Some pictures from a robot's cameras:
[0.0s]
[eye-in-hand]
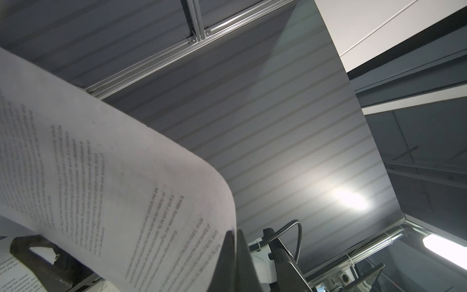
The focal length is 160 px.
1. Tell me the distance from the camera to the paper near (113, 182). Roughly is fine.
About 11cm from the camera.
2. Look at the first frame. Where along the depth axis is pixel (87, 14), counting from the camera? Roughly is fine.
Depth: 38cm.
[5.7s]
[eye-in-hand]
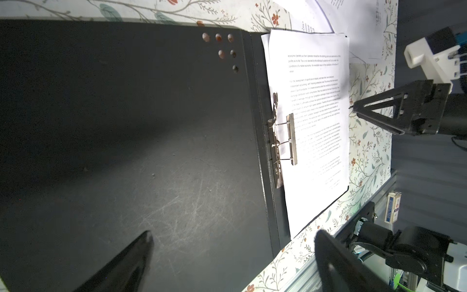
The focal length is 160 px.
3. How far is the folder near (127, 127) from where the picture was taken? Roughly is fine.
Depth: 14cm.
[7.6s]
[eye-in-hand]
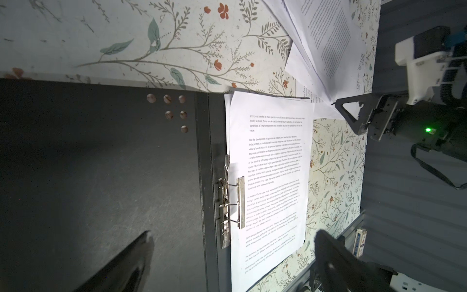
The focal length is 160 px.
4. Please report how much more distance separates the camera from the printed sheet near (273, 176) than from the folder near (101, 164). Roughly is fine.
By about 14cm.
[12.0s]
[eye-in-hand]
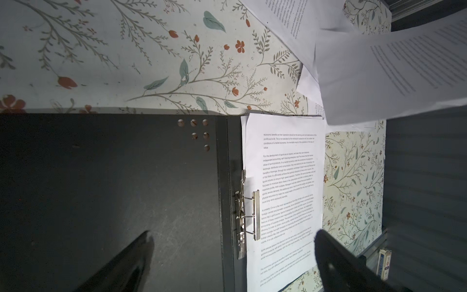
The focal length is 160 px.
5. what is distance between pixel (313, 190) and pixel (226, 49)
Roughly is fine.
The distance is about 30cm.
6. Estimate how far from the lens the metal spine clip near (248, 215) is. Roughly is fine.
The depth is 25cm.
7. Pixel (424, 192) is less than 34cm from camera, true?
no
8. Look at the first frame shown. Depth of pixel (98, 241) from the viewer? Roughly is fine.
Somewhere near 13cm.
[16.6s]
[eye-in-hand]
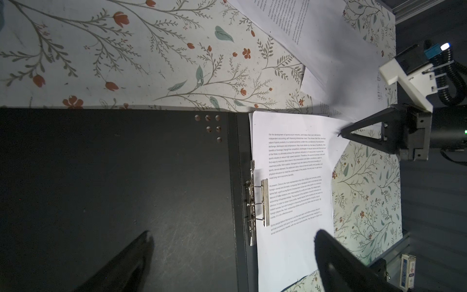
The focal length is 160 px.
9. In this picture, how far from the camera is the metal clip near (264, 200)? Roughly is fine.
The camera is 25cm from the metal clip near (264, 200).
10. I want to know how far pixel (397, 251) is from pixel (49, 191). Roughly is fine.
Looks like 86cm.
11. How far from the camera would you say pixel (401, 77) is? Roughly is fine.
Its depth is about 24cm.
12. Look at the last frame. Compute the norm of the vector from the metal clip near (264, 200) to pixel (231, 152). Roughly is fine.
9cm
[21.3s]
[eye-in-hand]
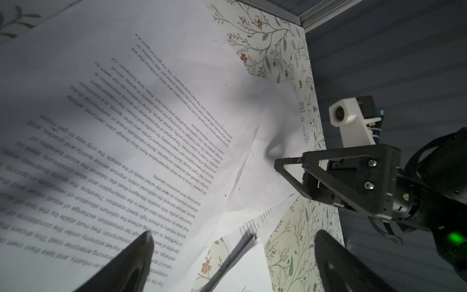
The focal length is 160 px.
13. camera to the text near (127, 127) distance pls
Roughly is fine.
That's 14cm.
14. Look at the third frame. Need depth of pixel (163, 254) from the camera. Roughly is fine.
Estimated at 18cm.
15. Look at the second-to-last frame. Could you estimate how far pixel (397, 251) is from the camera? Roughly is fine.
Close to 54cm.
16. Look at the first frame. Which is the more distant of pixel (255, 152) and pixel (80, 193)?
Pixel (255, 152) is more distant.
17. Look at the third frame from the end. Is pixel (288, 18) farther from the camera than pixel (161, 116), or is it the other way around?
Pixel (288, 18) is the farther one.
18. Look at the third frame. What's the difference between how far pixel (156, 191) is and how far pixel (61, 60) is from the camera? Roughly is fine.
It's 5cm deeper.
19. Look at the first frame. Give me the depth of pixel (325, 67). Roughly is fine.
Pixel (325, 67) sits about 66cm away.
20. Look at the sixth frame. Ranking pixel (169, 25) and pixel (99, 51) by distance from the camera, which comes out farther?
I think pixel (169, 25).
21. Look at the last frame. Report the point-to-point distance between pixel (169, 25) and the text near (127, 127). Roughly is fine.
Just about 11cm.
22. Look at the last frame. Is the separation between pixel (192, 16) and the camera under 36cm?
yes
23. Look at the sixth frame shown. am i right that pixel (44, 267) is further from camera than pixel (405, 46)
no
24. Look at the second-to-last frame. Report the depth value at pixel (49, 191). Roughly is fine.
Approximately 16cm.
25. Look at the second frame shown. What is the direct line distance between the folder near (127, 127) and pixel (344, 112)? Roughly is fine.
About 38cm, straight-line.
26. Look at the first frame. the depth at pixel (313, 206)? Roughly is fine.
It's about 68cm away.
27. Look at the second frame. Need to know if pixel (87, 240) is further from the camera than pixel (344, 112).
no
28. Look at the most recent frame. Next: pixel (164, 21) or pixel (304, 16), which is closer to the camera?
That's pixel (164, 21).
